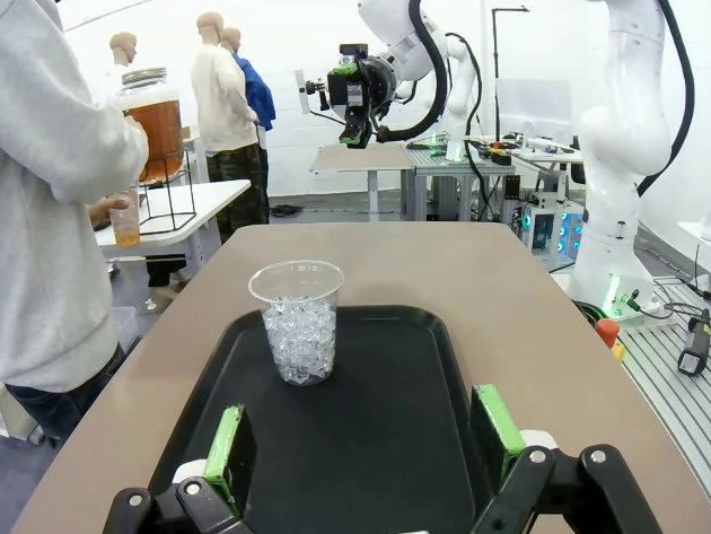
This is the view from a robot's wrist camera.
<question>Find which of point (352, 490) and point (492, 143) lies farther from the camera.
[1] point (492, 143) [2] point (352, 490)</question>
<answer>[1] point (492, 143)</answer>
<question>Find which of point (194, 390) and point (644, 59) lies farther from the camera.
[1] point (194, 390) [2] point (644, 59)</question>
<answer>[2] point (644, 59)</answer>
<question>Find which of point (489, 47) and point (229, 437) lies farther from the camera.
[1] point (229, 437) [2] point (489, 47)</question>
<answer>[2] point (489, 47)</answer>
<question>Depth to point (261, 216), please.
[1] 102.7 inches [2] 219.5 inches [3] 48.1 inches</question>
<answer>[1] 102.7 inches</answer>
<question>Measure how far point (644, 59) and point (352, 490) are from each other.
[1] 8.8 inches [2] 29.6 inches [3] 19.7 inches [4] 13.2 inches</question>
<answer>[2] 29.6 inches</answer>
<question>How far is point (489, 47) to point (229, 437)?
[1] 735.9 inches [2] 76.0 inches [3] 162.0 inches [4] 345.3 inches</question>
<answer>[3] 162.0 inches</answer>
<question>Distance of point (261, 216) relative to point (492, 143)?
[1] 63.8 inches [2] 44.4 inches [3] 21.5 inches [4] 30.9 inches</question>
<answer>[1] 63.8 inches</answer>
